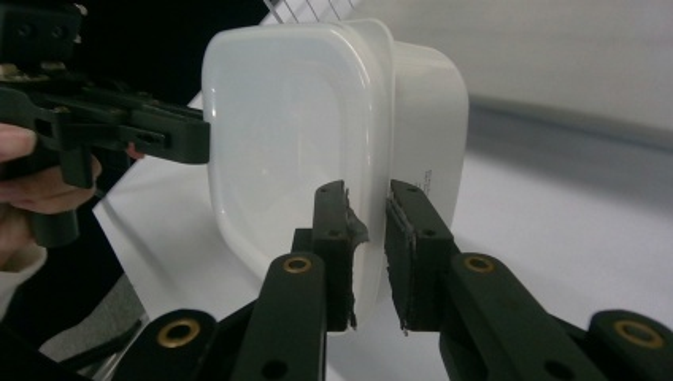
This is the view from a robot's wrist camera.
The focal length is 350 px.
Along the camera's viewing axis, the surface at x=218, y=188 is 20.0 cm out.
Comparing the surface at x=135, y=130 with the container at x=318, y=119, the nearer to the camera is the container at x=318, y=119.
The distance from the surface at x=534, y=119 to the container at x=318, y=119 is 18.8 cm.
